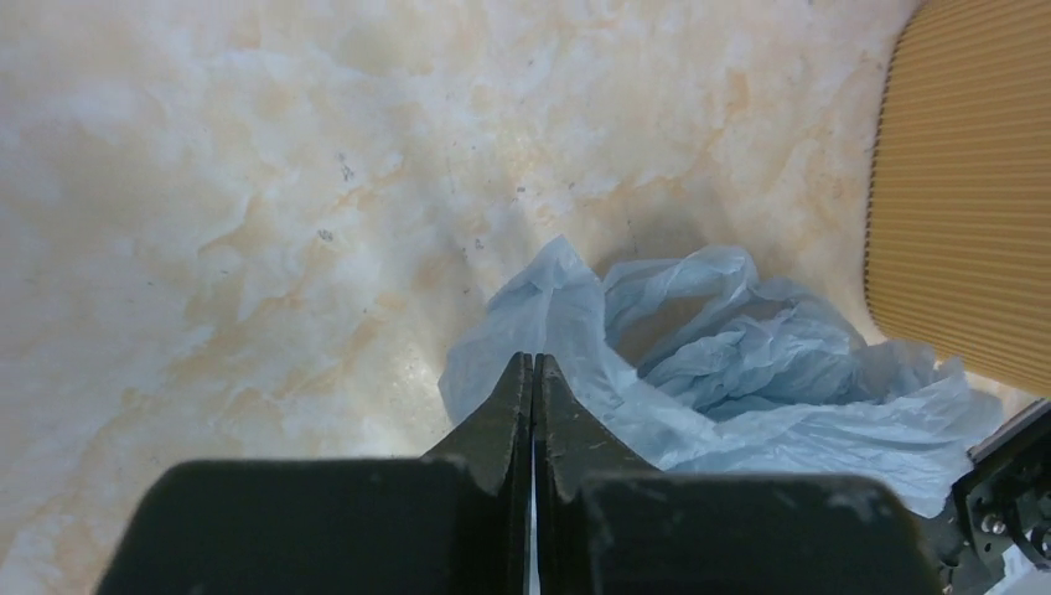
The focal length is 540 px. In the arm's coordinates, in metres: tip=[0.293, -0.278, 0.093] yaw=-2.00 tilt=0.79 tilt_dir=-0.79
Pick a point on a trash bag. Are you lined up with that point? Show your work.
Trash bag: at (760, 391)
Where the gripper would land, going straight down: (472, 318)
Gap right in the picture ≈ 0.109 m
Gap up in the picture ≈ -0.028 m
Picture right, in the arm's axes = (cos(yaw), sin(yaw)) = (cos(-2.00), sin(-2.00)) = (-0.416, -0.909)
Picture up, in the arm's axes = (-sin(yaw), cos(yaw)) = (0.909, -0.416)
Move = gap right * picture right + gap up * picture up = 0.109 * (-0.416, -0.909) + (-0.028) * (0.909, -0.416) = (-0.071, -0.087) m
Target = tip + move = (0.293, -0.278) + (-0.071, -0.087) = (0.222, -0.365) m
Distance to move = sqrt((-0.071)^2 + (-0.087)^2) = 0.112 m
Lined up (within 0.02 m)? 0.112 >= 0.02, so no
